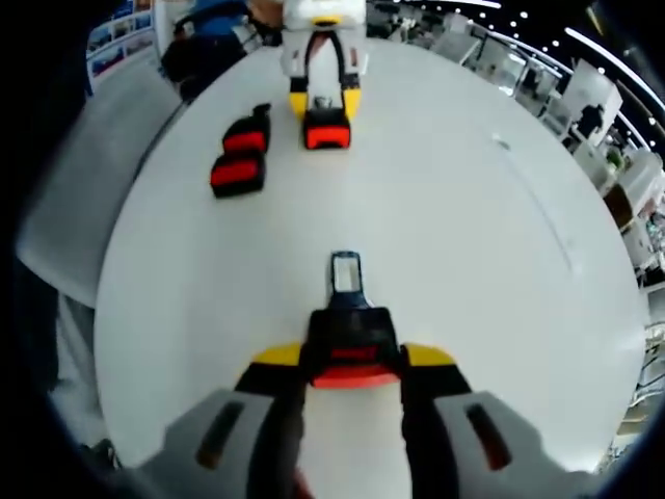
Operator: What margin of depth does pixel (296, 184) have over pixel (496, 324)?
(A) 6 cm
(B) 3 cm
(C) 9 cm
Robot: A
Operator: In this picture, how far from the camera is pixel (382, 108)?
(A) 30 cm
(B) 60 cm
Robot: A
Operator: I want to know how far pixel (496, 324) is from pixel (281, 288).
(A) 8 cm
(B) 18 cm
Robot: B
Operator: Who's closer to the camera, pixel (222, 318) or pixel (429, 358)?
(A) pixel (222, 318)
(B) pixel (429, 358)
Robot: B
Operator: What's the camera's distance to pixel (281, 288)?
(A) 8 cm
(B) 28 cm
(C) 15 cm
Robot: C
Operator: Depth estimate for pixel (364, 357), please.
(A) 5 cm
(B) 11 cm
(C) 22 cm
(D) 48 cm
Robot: B
